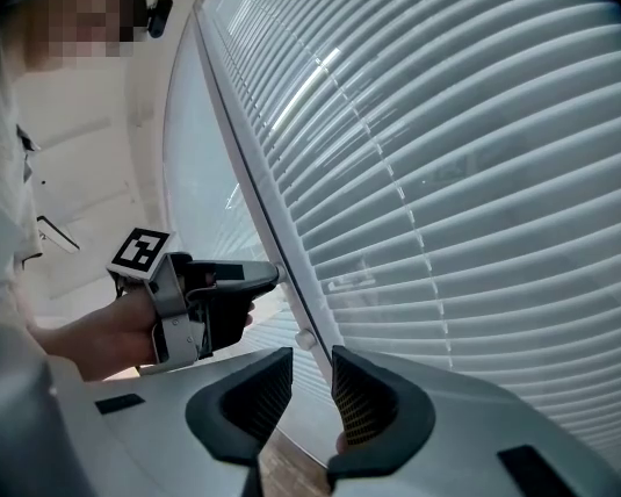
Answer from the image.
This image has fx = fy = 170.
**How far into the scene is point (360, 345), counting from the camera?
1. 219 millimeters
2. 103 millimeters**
1.

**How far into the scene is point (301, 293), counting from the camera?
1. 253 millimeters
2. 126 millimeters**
1.

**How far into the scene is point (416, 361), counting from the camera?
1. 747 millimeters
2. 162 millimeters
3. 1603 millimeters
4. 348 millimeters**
2.

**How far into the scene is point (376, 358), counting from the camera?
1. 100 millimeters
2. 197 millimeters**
2.

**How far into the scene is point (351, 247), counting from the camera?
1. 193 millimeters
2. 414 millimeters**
1.

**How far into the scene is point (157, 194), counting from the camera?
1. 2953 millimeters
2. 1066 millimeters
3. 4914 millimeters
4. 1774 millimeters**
4.

